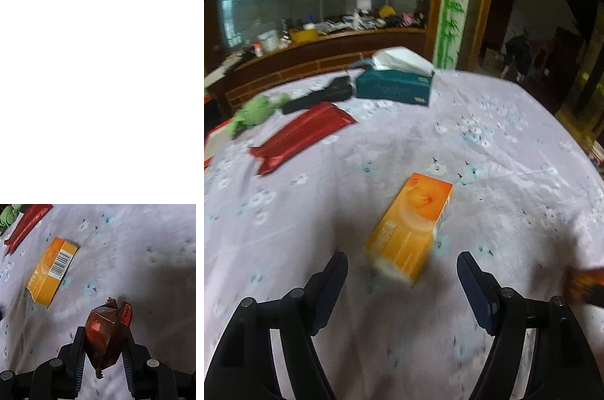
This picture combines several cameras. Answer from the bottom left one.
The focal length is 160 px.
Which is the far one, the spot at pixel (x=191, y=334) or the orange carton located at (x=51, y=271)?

the orange carton located at (x=51, y=271)

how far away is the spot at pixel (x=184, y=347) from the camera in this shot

14 centimeters

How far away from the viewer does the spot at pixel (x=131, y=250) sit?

19 centimeters

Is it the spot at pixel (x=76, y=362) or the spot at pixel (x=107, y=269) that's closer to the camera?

the spot at pixel (x=76, y=362)

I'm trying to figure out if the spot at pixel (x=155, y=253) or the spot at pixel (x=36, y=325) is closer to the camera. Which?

the spot at pixel (x=155, y=253)

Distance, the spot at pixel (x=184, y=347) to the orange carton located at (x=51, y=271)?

20 centimeters

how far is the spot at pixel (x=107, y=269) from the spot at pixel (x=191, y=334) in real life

13 centimeters

